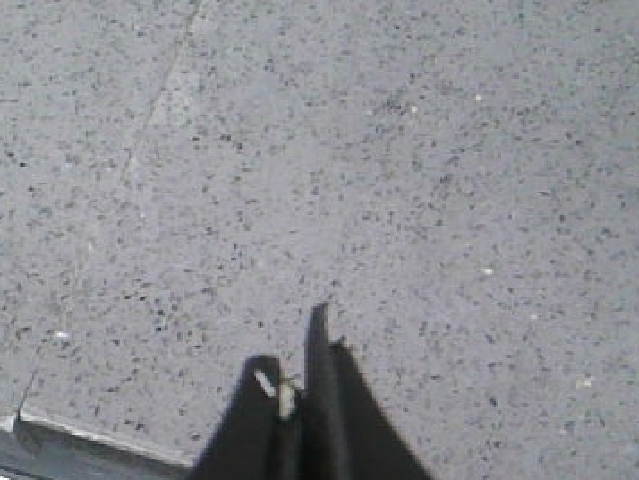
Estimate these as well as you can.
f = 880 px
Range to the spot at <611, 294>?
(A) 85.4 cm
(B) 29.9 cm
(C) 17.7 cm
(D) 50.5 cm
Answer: B
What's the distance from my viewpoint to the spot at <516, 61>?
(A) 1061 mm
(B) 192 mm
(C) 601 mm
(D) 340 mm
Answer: D
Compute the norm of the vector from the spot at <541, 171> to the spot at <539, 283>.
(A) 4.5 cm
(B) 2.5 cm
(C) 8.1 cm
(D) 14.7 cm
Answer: A
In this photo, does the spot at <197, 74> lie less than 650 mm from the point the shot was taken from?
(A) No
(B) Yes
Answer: B
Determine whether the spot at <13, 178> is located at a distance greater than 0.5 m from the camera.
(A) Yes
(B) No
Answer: B
